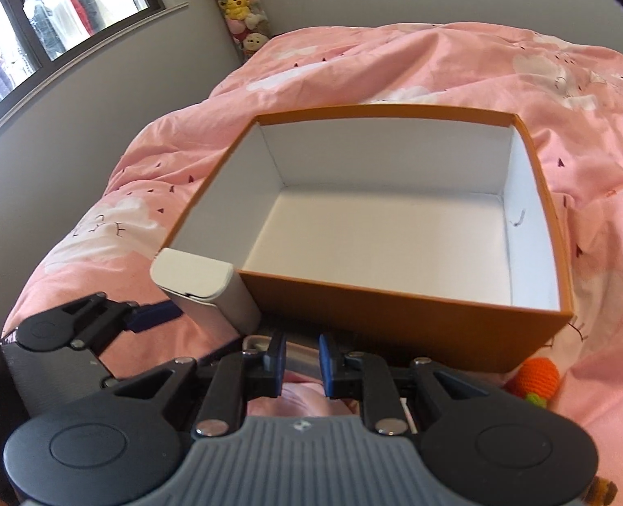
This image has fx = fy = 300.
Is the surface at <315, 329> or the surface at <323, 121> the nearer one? the surface at <315, 329>
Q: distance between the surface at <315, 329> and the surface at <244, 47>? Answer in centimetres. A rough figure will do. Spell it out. two hundred eleven centimetres
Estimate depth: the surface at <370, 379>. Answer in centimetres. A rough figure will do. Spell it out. eight centimetres
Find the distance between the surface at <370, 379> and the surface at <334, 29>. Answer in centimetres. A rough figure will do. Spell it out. one hundred ten centimetres
